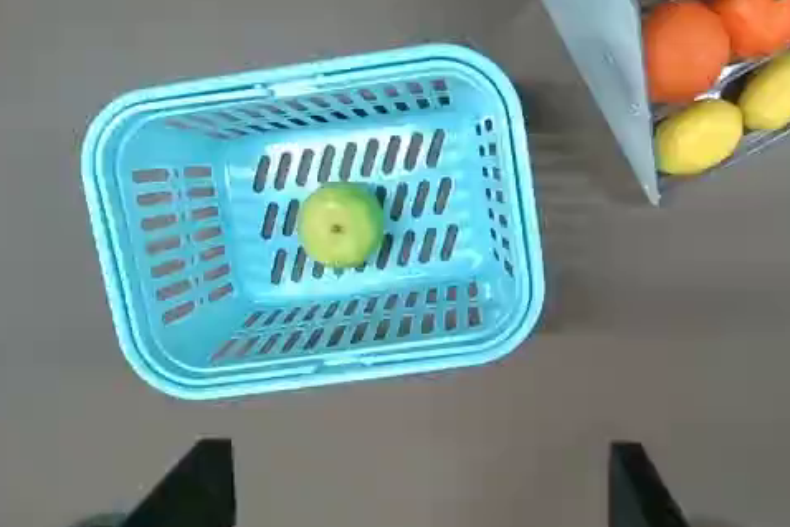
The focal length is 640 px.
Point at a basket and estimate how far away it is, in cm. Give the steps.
Position in the image: (142, 281)
Edges: (100, 257), (534, 193)
Size in pixels = sqrt((534 - 100)**2 + (257 - 193)**2) = 439 px
Actual size ~ 32.1 cm
Depth = focal length * actual size / size in pixels = 640 * 32.1 / 439 = 46.8 cm
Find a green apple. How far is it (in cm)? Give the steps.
Position in the image: (341, 227)
Edges: (340, 182), (340, 270)
Size in pixels = 270 - 182 = 88 px
Actual size ~ 8.0 cm
Depth = focal length * actual size / size in pixels = 640 * 8.0 / 88 = 58.2 cm
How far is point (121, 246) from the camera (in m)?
0.475
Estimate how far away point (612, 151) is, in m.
0.628
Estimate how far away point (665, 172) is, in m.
0.591
